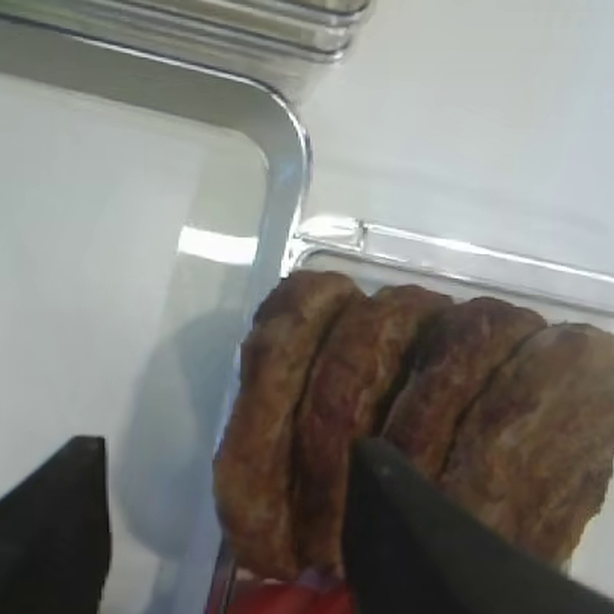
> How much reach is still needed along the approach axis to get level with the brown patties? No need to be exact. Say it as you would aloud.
Seven centimetres
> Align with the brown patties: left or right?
Right
